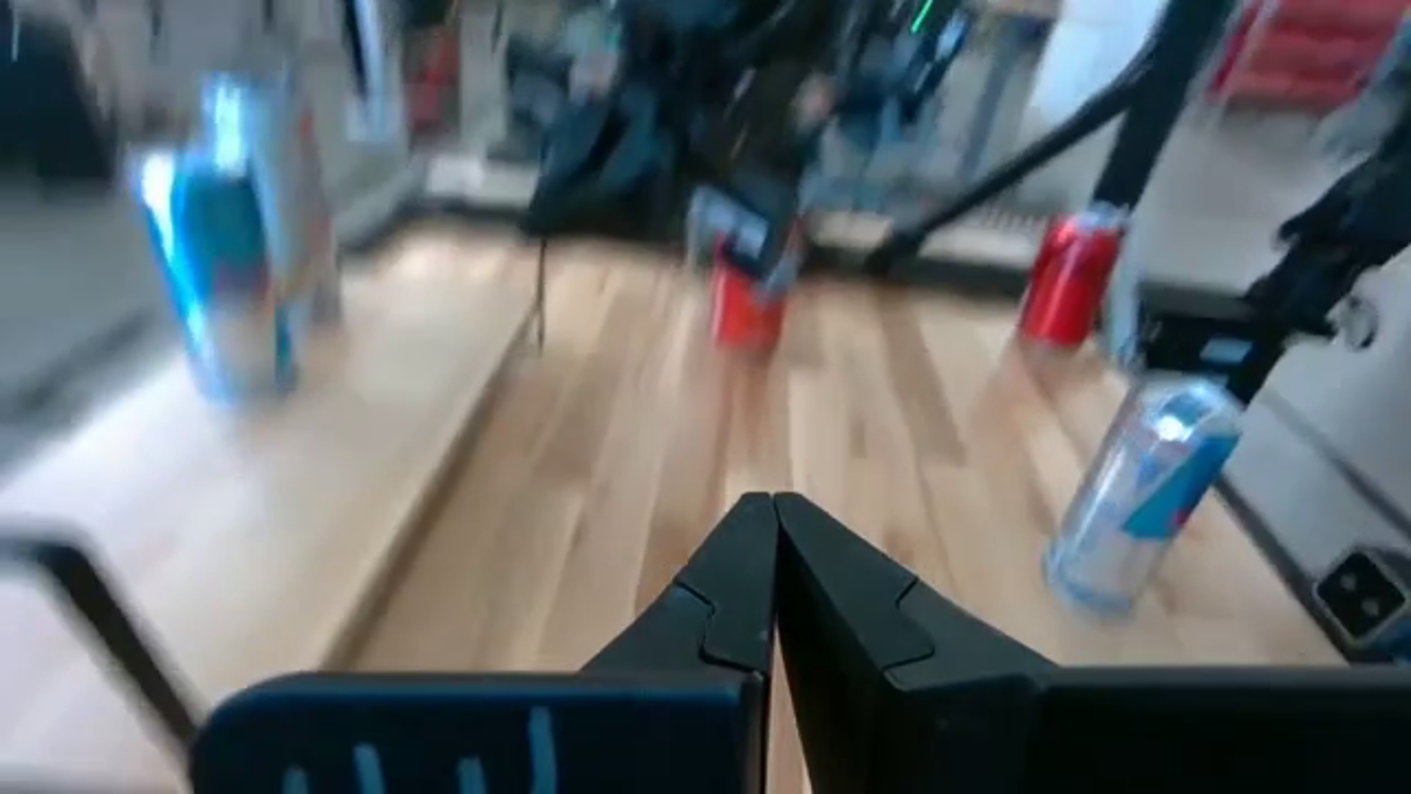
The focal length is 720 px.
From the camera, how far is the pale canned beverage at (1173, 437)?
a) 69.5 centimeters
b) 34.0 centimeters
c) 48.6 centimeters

b)

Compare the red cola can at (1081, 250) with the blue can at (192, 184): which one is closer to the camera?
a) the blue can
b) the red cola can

a)

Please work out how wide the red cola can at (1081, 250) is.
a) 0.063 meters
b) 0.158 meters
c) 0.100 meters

a)

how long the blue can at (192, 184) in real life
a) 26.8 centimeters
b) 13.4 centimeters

b)

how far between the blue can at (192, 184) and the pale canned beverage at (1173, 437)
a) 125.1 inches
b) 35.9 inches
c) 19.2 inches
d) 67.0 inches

c)

